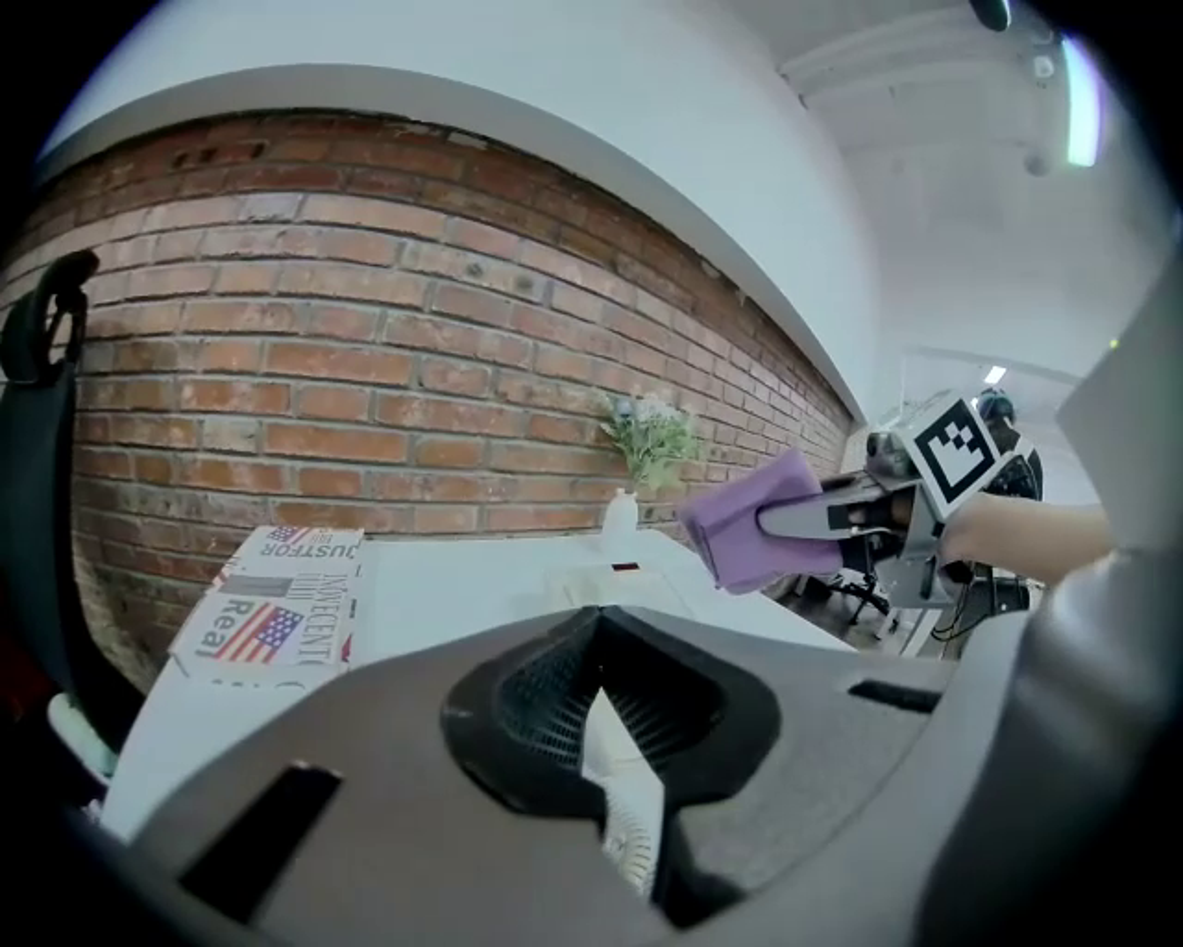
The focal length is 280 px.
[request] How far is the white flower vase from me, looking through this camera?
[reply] Approximately 19.8 inches
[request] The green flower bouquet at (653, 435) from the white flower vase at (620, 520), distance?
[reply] Approximately 6.5 inches
